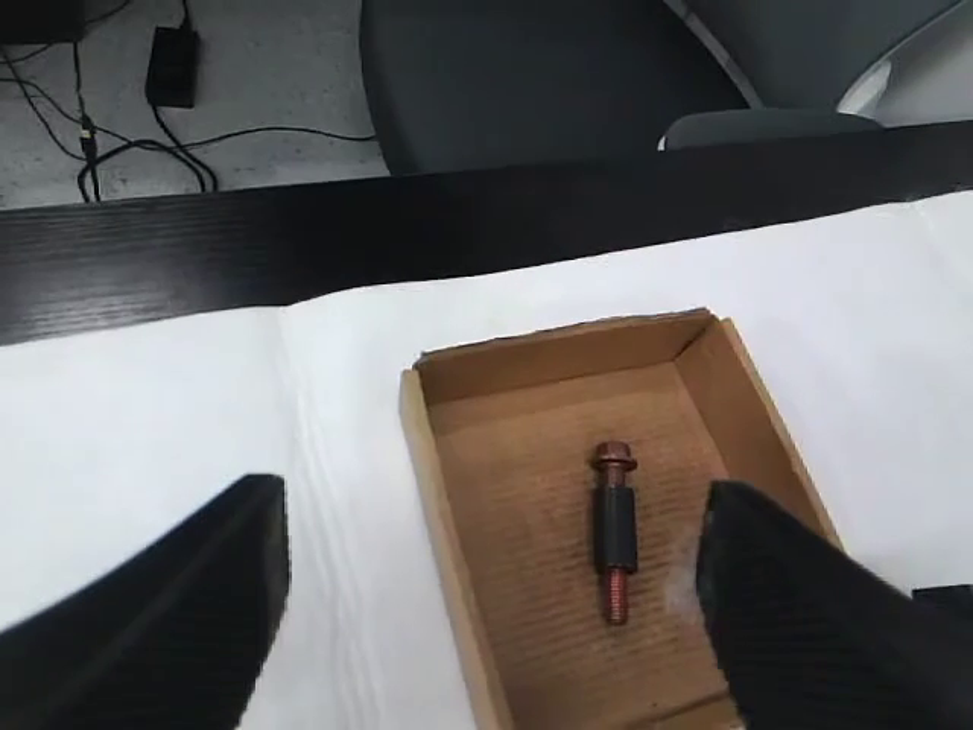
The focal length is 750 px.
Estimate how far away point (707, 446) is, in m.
0.36
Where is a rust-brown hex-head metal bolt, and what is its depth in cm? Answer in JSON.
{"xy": [613, 505], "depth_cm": 31.5}
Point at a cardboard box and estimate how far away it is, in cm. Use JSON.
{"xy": [505, 417], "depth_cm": 34.1}
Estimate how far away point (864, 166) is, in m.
0.49
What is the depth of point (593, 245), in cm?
40.8
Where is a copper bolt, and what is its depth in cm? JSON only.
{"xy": [613, 463], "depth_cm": 32.7}
